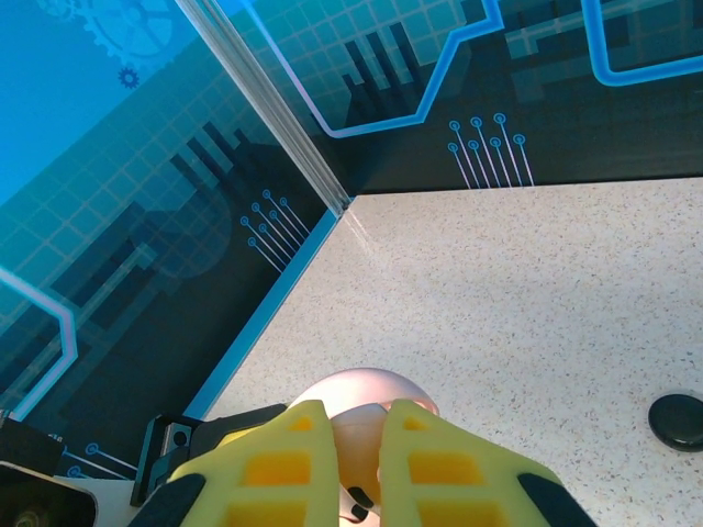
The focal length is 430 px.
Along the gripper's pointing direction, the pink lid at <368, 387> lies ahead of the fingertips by 22mm.
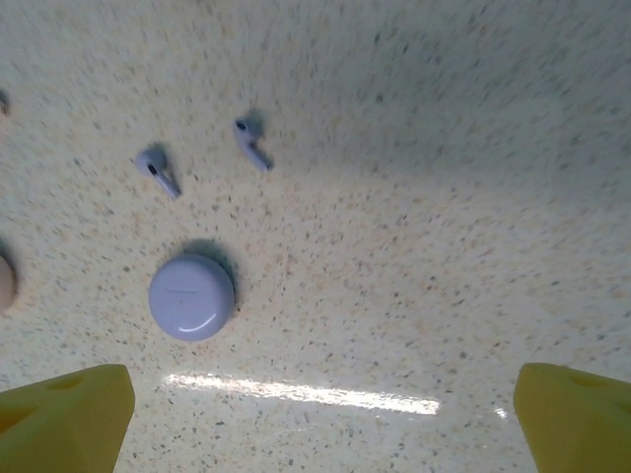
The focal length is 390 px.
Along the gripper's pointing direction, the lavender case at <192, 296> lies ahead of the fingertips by 106mm.
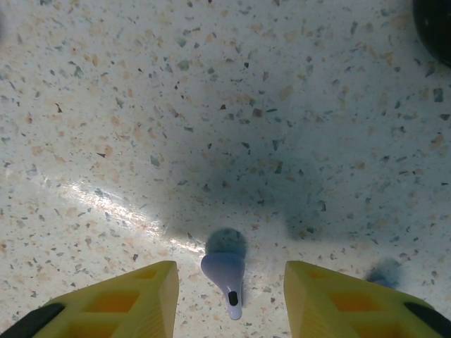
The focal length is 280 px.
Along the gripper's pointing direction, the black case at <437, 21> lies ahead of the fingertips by 14mm.
